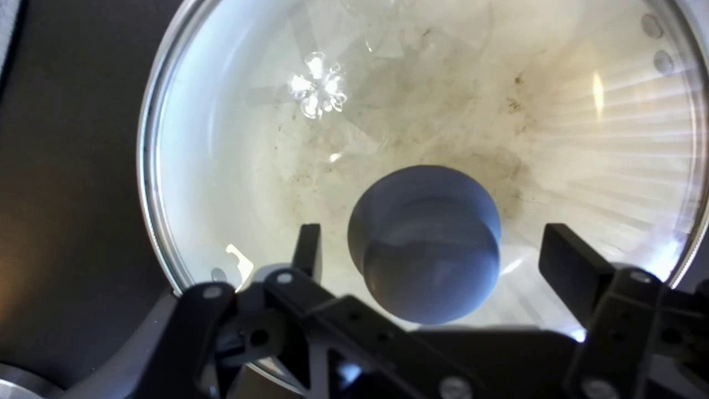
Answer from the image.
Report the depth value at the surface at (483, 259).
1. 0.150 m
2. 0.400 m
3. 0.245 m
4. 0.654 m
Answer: 1.
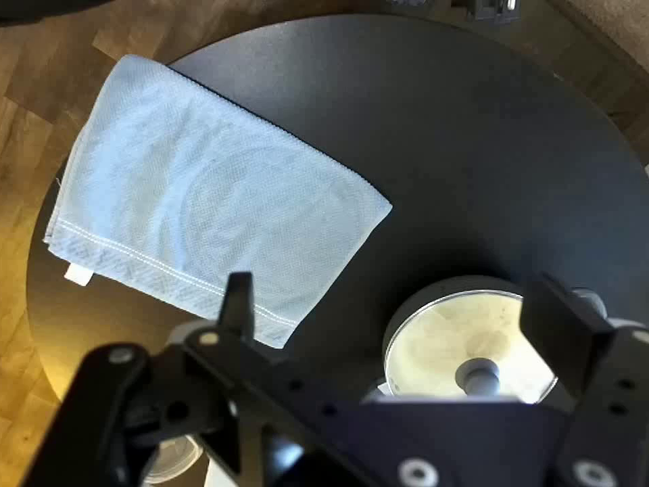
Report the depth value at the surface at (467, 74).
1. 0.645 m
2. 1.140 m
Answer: 1.
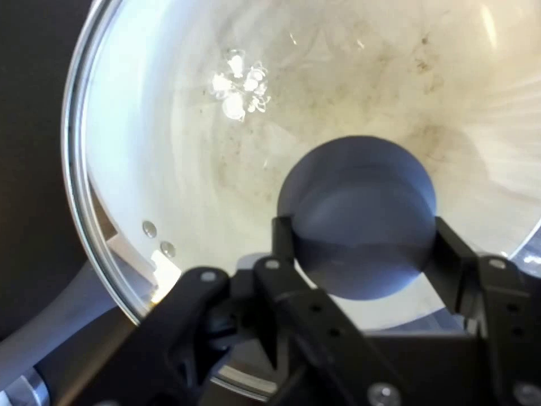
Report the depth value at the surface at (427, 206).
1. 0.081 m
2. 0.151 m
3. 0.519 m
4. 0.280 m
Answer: 2.
